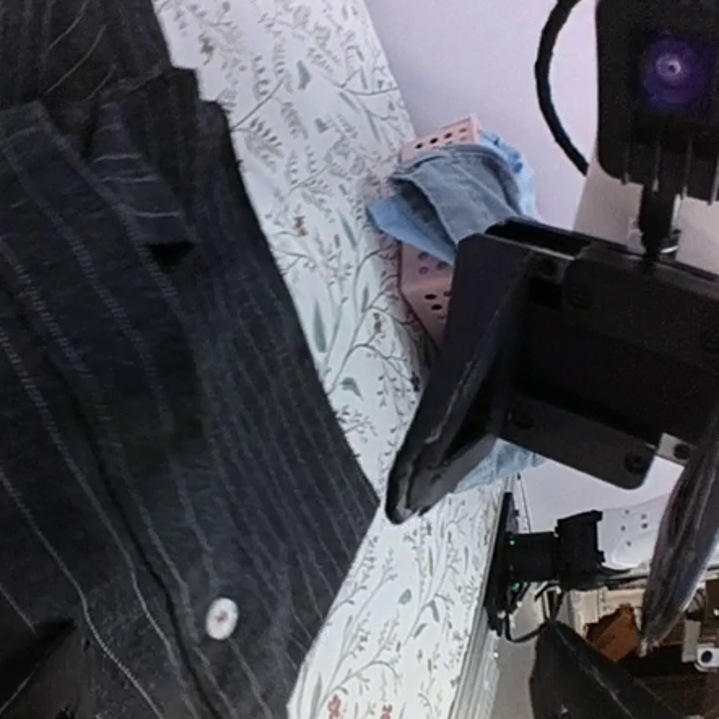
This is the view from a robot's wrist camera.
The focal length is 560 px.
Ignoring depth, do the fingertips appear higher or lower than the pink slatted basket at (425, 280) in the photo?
lower
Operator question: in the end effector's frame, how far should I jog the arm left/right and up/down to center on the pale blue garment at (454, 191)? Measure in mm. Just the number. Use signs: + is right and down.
+97, -49
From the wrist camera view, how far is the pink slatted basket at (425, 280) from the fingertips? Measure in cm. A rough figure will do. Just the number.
37
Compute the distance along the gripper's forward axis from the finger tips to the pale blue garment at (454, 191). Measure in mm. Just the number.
316
